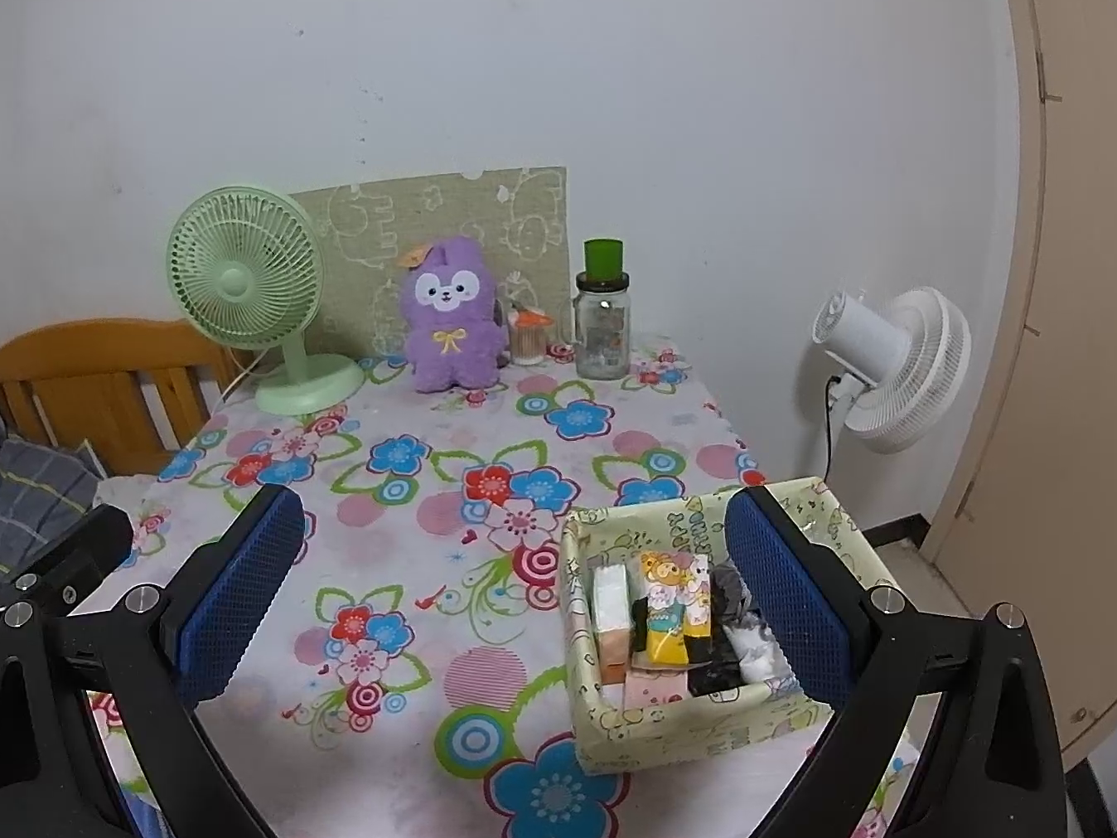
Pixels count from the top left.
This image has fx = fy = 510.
> To shift a digital zoom from framing the green desk fan to framing the purple plush toy, which horizontal direction must the view pan in the image, left or right?
right
> Which word wrongly describes where the green lid is relative to the green desk fan, left or right?
left
